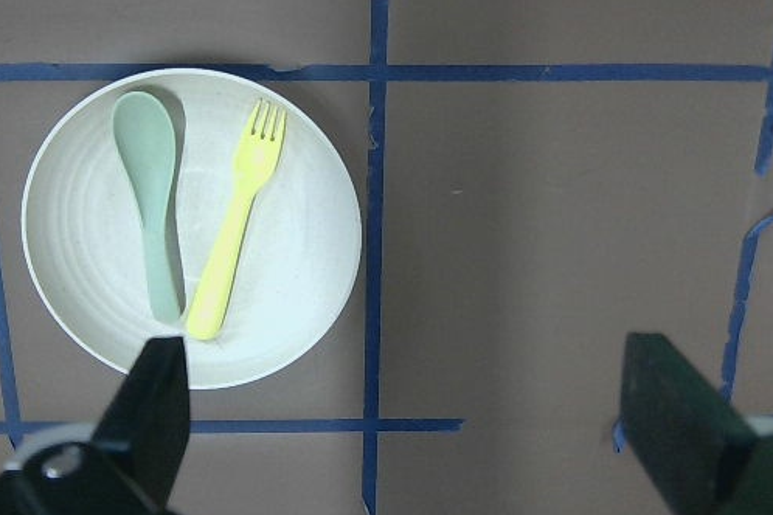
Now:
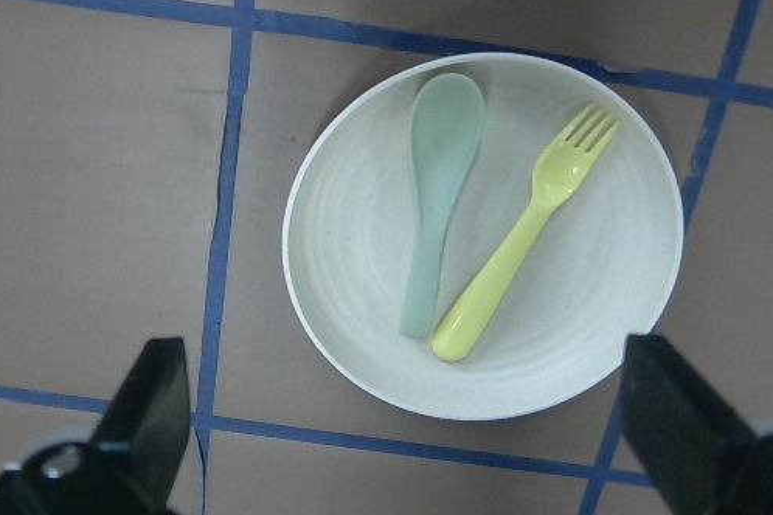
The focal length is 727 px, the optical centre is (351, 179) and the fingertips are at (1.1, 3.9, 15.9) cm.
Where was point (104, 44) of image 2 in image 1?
out of view
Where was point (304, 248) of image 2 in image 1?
[54, 259]
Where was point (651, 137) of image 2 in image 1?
[309, 122]
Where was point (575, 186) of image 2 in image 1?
[270, 171]
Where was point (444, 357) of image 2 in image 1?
[199, 337]
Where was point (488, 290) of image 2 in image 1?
[219, 273]
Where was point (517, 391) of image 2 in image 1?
[265, 357]
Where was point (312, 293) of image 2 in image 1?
[70, 297]
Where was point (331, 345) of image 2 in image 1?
[93, 341]
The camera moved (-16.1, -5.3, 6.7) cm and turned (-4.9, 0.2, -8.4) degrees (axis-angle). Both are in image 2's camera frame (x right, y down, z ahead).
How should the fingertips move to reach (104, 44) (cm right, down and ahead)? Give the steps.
In image 1: out of view, so can't triangulate
Depth ~ 35.7 cm
Right of the camera = (x - centre x) * depth / focal length = (104 - 351) * 35.7 / 727 = -12.1 cm
Down from the camera = (y - centre y) * depth / focal length = (44 - 179) * 35.7 / 727 = -6.6 cm
Offset = (right, down, depth) - fingertips = (-12.1, -6.6, 35.7) - (1.1, 3.9, 15.9) = (-13.2, -10.5, 19.8) cm
If I closed now, would that point be between the fingertips? no
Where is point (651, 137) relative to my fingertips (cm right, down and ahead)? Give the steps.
In image 1: (309, 122)
Lens distortion: small
Without the rotation = (309, 122) rotated by (4.9, -0.2, 8.4) degrees = (319, 53)
Shift in x = 319 - 651 = -332 px
Pixels from centre = 319 - 351 = -32 px
Depth = (focal length * move right - pixels from centre * move ahead) / shift = (727 * (-16.1) - (-32) * 6.7) / (-332) = (-11704.7 - (-214.4)) / (-332) = -11490.3 / (-332) = 34.6 cm
Right of the camera = (x - centre x) * depth / focal length = (651 - 351) * 34.6 / 727 = 14.3 cm
Down from the camera = (y - centre y) * depth / focal length = (137 - 179) * 34.6 / 727 = -2.0 cm
Offset = (right, down, depth) - fingertips = (14.3, -2.0, 34.6) - (1.1, 3.9, 15.9) = (13.2, -5.9, 18.7) cm
If I closed now, would that point be between the fingertips? no
